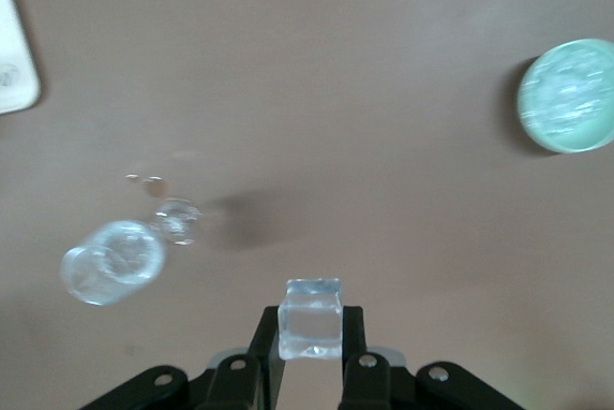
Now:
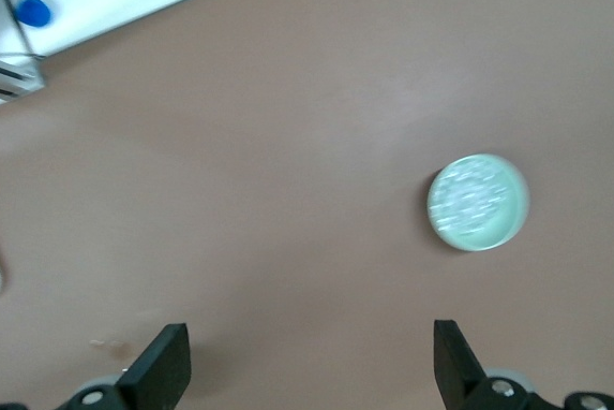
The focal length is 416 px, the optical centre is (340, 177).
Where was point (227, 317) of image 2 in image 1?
[270, 174]
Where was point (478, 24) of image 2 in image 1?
out of view
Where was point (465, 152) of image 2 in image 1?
[575, 37]
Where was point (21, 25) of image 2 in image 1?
out of view
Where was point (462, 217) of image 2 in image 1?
[554, 113]
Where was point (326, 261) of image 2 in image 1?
[387, 135]
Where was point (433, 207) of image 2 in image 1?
[523, 99]
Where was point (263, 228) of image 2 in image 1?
[325, 84]
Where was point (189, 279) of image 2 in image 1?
[235, 126]
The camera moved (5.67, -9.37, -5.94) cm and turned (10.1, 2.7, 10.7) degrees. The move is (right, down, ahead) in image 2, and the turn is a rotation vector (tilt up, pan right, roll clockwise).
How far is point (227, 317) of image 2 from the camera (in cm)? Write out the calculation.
In image 1: (270, 174)
Lens distortion: small
Without the rotation = (270, 174) rotated by (-10.1, -2.7, -10.7) degrees = (256, 263)
Shift in y = 263 - 317 = -54 px
Pixels from centre = 263 - 177 = 86 px
Depth = (focal length * move down - pixels from centre * move ahead) / shift = (416 * (-9.37) - 86 * (-5.94)) / (-54) = (-3897.92 - (-510.84)) / (-54) = -3387.08 / (-54) = 62.7 cm
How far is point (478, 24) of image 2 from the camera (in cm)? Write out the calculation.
In image 1: out of view, so can't triangulate
Depth ~ 63.7 cm
